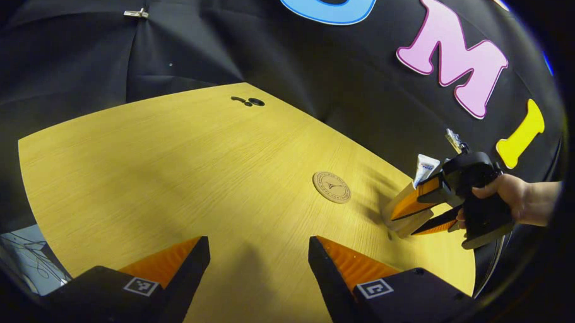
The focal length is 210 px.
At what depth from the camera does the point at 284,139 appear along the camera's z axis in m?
0.475

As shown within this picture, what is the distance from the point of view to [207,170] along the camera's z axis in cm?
28.5

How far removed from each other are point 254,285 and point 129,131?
0.322 metres

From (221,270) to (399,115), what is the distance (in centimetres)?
62.8

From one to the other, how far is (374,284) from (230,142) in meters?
0.345

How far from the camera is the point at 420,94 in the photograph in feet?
1.550

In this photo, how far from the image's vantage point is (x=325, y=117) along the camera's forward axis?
2.210ft

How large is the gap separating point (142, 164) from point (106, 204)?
0.289 feet

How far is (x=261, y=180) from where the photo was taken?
1.051 feet

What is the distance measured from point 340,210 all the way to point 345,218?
20 mm

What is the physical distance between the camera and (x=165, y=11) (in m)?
0.428

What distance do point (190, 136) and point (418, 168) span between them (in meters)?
0.443

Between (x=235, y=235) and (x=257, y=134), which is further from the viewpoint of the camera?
(x=257, y=134)

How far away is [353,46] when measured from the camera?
1.554 ft

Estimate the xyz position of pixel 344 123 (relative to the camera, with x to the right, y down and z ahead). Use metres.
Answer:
(0.197, -0.144, 0.655)

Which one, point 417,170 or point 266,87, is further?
point 266,87

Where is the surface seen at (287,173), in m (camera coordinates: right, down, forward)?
(0.000, 0.026, 0.369)

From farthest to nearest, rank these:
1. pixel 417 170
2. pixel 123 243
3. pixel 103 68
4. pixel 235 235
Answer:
1. pixel 103 68
2. pixel 417 170
3. pixel 235 235
4. pixel 123 243

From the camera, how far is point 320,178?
40.2cm

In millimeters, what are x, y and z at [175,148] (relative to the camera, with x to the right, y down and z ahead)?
(-178, -22, 286)

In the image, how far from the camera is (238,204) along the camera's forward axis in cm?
26.1

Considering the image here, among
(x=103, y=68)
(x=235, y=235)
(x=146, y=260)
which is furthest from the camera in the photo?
(x=103, y=68)

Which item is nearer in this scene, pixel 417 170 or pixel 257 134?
pixel 417 170
